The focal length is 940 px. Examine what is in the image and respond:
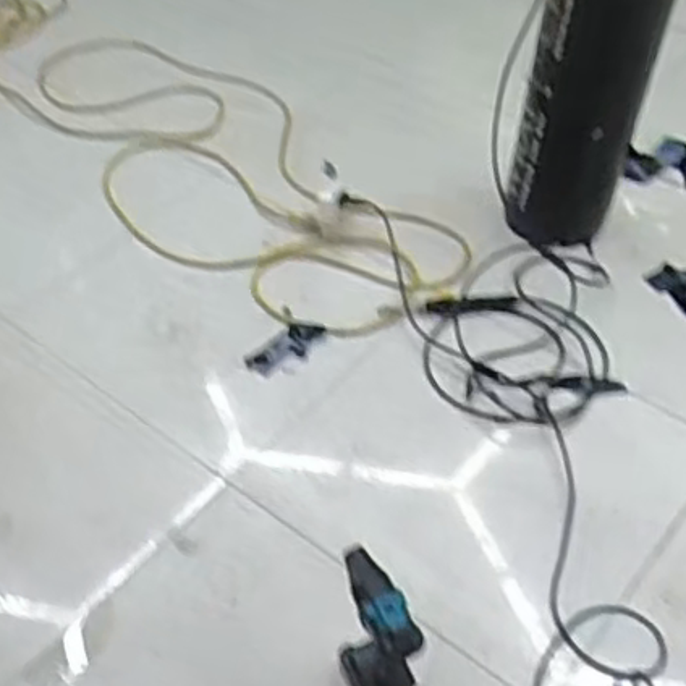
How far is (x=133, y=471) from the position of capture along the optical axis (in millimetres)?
1651

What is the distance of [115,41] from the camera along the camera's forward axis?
255.8 centimetres

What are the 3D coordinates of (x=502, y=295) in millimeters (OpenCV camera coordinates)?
(329, -97, 2016)

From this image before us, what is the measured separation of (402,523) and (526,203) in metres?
0.77

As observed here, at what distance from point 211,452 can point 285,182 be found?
76.0 centimetres

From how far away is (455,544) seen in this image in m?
1.60

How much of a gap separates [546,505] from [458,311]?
449 millimetres

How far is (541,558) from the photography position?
1.54 meters

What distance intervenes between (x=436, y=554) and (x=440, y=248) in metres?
0.72

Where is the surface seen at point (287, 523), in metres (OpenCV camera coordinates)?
(-0.094, 0.304, 1.575)

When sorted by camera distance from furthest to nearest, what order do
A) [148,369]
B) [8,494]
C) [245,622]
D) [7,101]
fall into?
[7,101] → [148,369] → [8,494] → [245,622]

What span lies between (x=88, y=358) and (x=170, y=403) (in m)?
0.22

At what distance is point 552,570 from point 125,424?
78.7cm

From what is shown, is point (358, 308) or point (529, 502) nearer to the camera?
point (529, 502)

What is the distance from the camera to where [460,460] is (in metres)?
1.75

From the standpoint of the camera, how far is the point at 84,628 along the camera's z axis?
4.533 ft

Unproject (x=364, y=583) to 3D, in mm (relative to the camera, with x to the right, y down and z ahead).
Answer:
(28, 309, 1205)

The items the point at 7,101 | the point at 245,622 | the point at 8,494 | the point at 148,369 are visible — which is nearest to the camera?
the point at 245,622

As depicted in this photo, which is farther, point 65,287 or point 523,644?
point 65,287

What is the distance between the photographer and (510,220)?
203.1cm

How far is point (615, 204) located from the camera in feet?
6.89

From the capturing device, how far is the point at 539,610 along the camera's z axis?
57.94 inches

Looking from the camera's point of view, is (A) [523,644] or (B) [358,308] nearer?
(A) [523,644]
